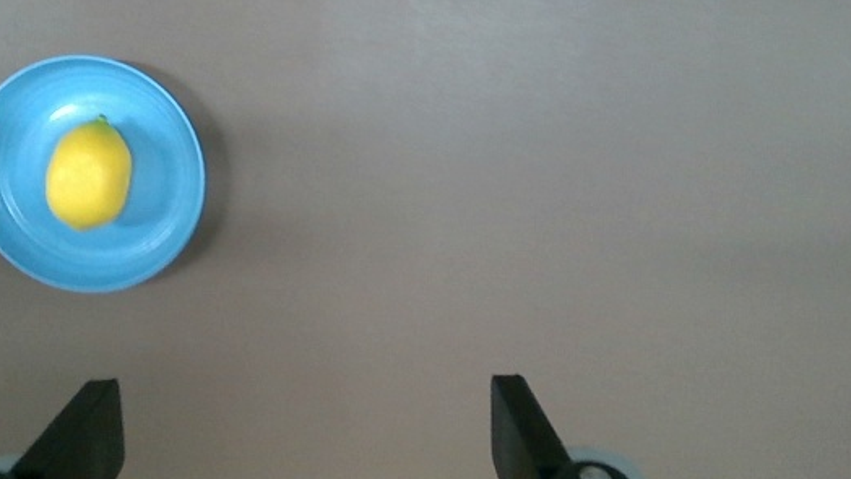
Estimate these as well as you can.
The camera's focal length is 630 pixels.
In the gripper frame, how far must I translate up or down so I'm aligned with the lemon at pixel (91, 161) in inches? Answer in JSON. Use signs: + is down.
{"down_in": -0.7}

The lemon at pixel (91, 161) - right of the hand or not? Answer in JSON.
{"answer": false}

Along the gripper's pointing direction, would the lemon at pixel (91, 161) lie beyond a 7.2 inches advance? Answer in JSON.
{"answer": true}

